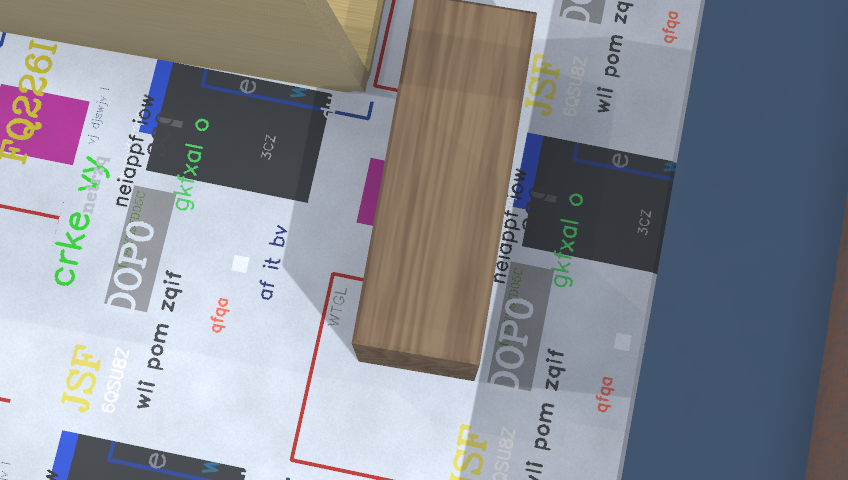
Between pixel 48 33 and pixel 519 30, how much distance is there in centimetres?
18.9

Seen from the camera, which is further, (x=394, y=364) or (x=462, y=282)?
(x=394, y=364)

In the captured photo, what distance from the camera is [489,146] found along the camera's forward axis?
0.516 meters

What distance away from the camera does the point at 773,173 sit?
50.90 inches

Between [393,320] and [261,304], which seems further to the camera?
[261,304]

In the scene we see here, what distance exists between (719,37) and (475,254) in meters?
0.874

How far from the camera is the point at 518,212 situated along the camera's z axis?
0.570 m

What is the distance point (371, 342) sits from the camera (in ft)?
1.644

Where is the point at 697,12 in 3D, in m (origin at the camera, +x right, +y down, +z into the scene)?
(0.114, -0.095, 0.587)

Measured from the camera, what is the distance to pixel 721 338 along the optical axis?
1.262 m

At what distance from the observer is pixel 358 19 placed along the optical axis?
574mm

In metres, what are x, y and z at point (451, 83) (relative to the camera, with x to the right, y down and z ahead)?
(0.010, -0.058, 0.520)

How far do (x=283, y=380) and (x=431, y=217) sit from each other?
9.7 cm

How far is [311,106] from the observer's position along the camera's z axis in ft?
1.898

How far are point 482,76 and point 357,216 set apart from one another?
0.085 m

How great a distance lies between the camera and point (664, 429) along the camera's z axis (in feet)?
4.086

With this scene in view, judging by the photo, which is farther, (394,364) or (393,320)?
(394,364)

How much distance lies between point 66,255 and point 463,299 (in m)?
0.170

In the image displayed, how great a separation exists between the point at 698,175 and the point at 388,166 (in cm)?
82.3

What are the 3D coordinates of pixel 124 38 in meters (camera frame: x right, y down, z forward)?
(-0.112, -0.076, 0.530)

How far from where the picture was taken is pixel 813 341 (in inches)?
49.66
